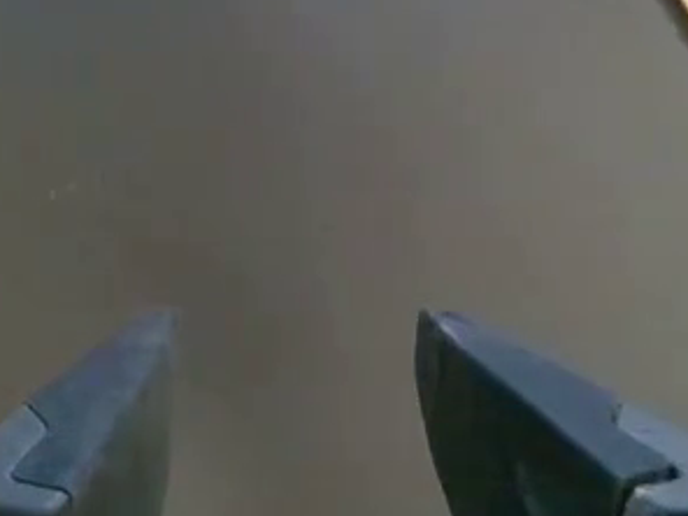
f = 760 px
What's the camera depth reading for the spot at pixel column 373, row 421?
The spot at pixel column 373, row 421 has a depth from the camera of 36 cm.

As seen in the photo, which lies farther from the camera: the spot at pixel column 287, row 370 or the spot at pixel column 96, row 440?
As for the spot at pixel column 287, row 370 and the spot at pixel column 96, row 440, the farther away is the spot at pixel column 287, row 370.

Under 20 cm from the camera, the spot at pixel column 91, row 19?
no

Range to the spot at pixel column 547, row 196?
The camera is separated from the spot at pixel column 547, row 196 by 39 cm.

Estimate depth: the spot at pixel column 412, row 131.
Looking through the camera, the spot at pixel column 412, row 131 is about 38 cm away.

